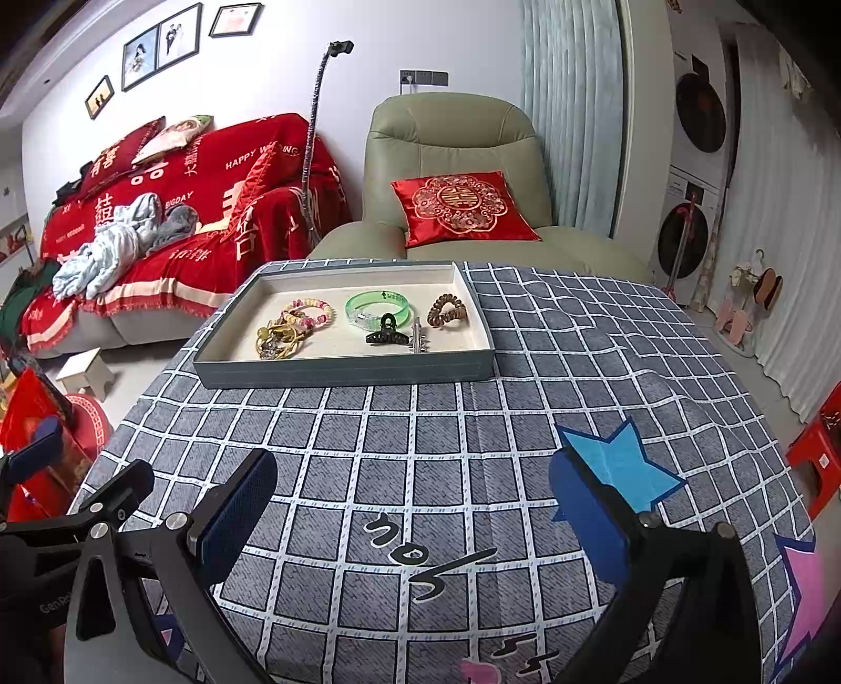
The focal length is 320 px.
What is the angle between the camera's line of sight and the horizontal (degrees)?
35 degrees.
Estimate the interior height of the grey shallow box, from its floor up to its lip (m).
0.029m.
